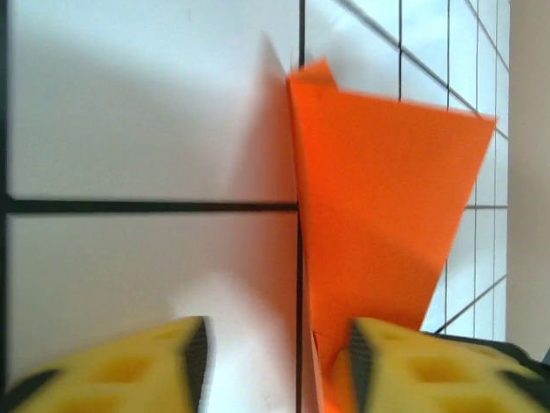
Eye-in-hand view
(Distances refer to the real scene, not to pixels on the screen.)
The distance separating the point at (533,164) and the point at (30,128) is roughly 0.659 m.
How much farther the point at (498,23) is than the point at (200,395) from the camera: 0.345 m.
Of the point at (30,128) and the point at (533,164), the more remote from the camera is the point at (533,164).
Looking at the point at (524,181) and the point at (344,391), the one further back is the point at (524,181).
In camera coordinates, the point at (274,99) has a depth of 0.131 m.
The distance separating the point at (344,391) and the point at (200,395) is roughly 0.059 m.
